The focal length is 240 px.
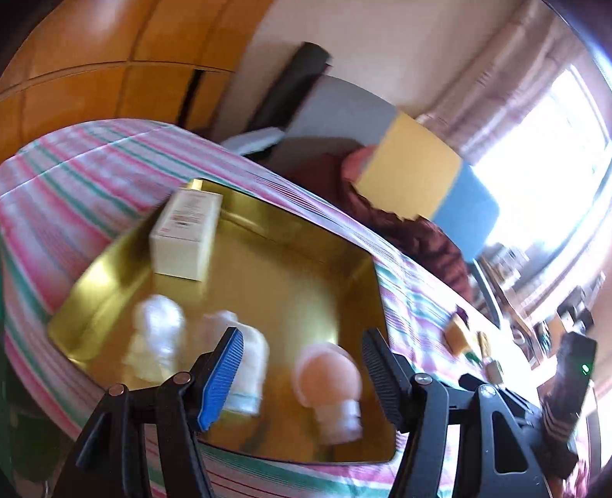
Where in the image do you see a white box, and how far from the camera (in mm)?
(187,233), 201 mm

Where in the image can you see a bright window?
(547, 152)

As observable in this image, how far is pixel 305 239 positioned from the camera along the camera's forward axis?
0.333 m

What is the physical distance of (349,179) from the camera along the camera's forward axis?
0.838 m

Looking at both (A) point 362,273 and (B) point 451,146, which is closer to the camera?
(A) point 362,273

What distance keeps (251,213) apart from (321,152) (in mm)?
748

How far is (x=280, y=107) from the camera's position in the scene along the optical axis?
3.133 ft

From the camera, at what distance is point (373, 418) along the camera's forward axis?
16.6 centimetres

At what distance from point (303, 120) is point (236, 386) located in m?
1.018

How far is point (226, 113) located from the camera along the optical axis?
117.0 centimetres

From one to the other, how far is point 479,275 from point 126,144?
142.4cm

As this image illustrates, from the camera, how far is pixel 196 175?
0.379 metres

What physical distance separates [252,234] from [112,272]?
19.5 cm

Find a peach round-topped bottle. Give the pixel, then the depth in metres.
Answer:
(330, 380), 0.167 metres

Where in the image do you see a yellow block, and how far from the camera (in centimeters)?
(458,334), 34.8 centimeters

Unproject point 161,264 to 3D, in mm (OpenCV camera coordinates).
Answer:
(-143, 13, 203)

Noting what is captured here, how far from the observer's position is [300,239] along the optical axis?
1.093 feet

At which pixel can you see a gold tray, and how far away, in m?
(292, 268), 0.313 m

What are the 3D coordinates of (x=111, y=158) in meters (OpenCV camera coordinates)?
(-0.356, -0.176, 0.306)

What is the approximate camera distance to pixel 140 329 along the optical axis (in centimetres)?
13.4

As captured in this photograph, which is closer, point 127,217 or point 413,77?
point 127,217

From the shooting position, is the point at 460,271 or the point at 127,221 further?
the point at 460,271
